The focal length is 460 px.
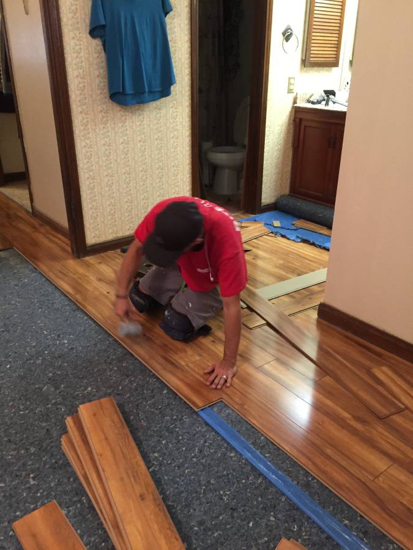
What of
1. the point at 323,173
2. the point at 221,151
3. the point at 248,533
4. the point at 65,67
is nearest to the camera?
the point at 248,533

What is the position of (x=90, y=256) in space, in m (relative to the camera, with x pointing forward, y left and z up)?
(3.23, 0.81, 0.13)

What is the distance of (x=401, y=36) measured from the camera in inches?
71.5

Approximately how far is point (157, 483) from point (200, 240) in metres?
0.81

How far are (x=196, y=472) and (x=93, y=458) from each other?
339mm

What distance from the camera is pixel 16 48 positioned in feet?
10.8

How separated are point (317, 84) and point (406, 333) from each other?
9.12 feet

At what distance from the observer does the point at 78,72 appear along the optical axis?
2.81 meters

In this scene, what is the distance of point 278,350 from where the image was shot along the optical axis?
2188 mm

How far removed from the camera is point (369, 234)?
2141 mm

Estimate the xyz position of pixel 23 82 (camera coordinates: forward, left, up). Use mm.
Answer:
(3346, 1323, 1396)

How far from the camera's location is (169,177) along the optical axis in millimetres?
3414

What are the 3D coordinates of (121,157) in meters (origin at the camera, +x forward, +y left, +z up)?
(3.14, 0.58, 0.80)

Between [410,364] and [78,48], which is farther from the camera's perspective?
[78,48]

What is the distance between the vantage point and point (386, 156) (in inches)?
77.8

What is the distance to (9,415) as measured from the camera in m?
1.76

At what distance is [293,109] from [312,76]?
338mm

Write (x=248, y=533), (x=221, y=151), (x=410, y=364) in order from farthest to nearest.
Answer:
1. (x=221, y=151)
2. (x=410, y=364)
3. (x=248, y=533)

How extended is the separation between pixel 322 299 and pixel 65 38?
2135 millimetres

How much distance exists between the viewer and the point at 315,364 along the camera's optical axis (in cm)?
205

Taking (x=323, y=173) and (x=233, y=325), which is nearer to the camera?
(x=233, y=325)

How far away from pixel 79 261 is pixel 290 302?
57.2 inches

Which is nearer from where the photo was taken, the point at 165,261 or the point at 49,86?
the point at 165,261
